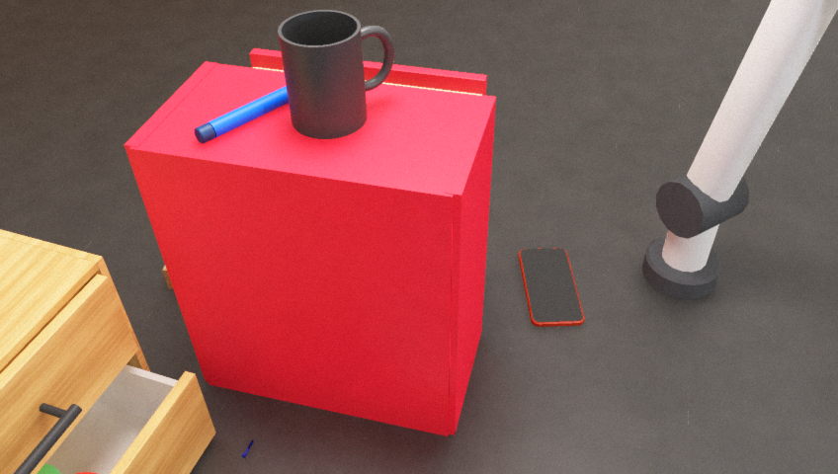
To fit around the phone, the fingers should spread 7.0cm.
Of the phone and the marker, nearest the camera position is the marker.
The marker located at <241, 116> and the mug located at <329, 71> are 10.8cm apart.
